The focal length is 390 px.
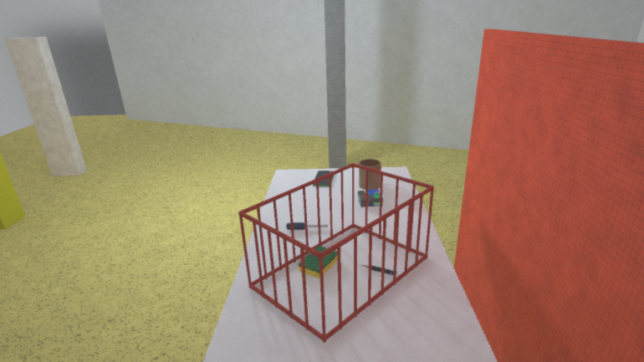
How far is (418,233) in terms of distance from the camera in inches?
37.69

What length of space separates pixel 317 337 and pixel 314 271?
0.199 meters

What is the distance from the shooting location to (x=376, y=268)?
3.213 feet

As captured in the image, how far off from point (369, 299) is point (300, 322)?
0.534 feet

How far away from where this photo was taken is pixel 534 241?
1.088 meters

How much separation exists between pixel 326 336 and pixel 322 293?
0.368ft

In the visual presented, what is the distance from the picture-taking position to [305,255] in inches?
41.83

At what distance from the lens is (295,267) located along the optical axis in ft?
3.315

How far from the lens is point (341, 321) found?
798 millimetres

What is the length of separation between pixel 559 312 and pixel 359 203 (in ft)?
2.127

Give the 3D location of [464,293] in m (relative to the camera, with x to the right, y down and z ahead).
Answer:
(0.332, 0.264, 0.896)

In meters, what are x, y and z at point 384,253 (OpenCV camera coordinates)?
(0.139, 0.163, 0.856)

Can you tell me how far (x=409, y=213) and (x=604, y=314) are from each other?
443 millimetres

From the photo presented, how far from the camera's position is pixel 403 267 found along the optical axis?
99.6cm

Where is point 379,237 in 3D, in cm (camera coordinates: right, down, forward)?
(16.8, 16.5, 112.3)

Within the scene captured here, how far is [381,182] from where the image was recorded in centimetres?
105.7

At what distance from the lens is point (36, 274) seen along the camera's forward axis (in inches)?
85.24
